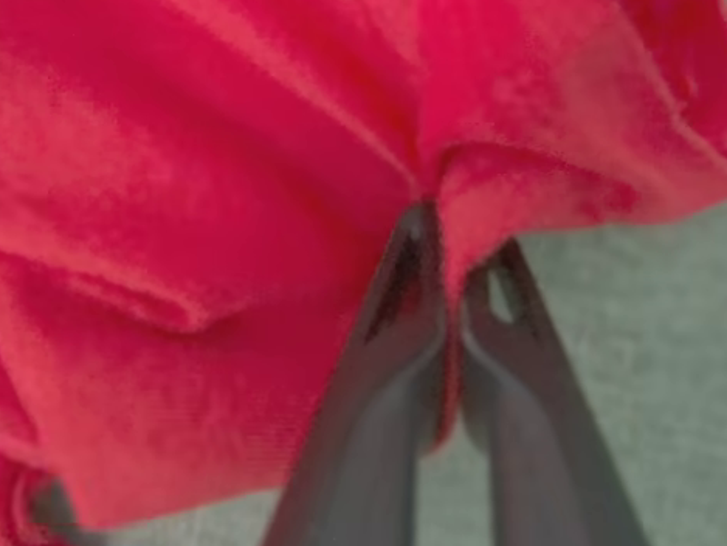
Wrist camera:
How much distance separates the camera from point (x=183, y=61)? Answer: 10.2 centimeters
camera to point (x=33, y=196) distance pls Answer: 10.3 centimeters
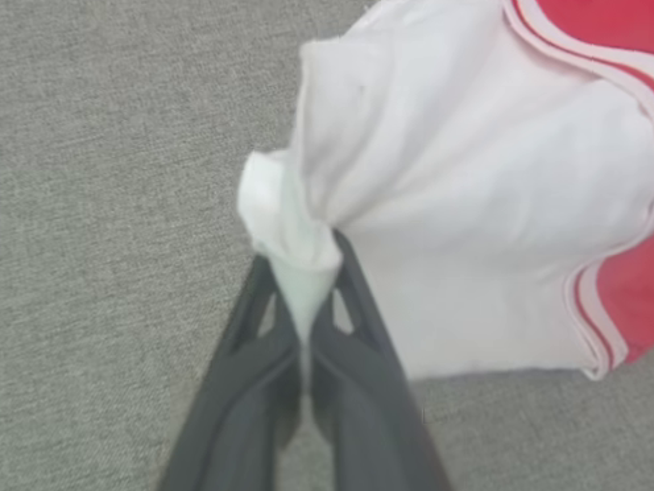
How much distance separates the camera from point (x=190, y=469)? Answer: 6.6 centimeters
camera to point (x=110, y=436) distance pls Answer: 18.0 centimeters
